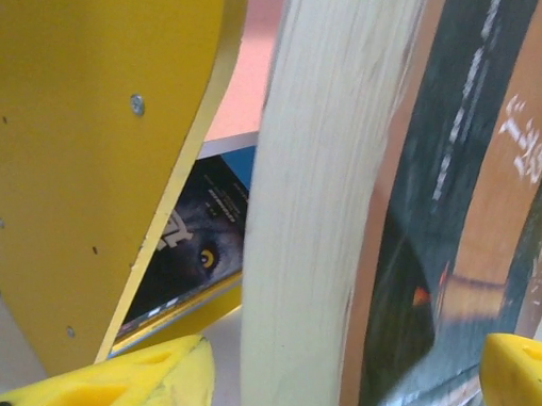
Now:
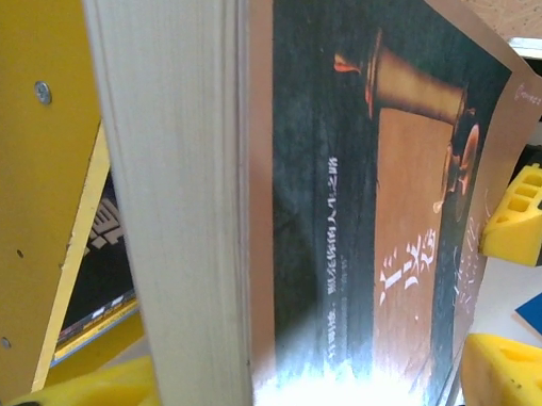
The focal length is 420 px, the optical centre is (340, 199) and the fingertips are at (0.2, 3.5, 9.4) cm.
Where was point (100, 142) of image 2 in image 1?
[184, 154]
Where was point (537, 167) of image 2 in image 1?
out of view
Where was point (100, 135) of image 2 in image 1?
[186, 148]
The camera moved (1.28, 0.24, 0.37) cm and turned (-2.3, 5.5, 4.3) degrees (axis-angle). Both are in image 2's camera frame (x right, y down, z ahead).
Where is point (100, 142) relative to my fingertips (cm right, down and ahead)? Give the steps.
Match in image 1: (184, 154)
Lens distortion: small
Without the rotation = (184, 154) rotated by (2.3, -5.5, -4.3) degrees = (132, 149)
Shift in x = 132 - 100 = 32 px
Pixels from centre = 132 - 340 = -208 px
Depth = (focal length × move right - pixels from centre × move ahead) / shift = (420 × 1.28 - (-208) × 0.37) / 32 = (537.6 - (-76.96)) / 32 = 614.56 / 32 = 19.2 cm
Right of the camera ≈ -11.1 cm
Down from the camera ≈ -2.7 cm
Offset = (right, down, depth) - fingertips = (-11.1, -2.7, 19.2) - (0.2, 3.5, 9.4) = (-11.3, -6.2, 9.8) cm
Would closing now pinch that exact spot? no
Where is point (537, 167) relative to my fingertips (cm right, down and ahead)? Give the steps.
Match in image 1: out of view, so can't triangulate
Estimated depth ≈ 24.3 cm
Right of the camera = (x - centre x) × depth / focal length = (537 - 340) × 24.3 / 420 = 11.4 cm
Down from the camera = (y - centre y) × depth / focal length = (167 - 199) × 24.3 / 420 = -1.9 cm
Offset = (right, down, depth) - fingertips = (11.4, -1.9, 24.3) - (0.2, 3.5, 9.4) = (11.2, -5.4, 14.9) cm
Would closing now pinch that exact spot? no
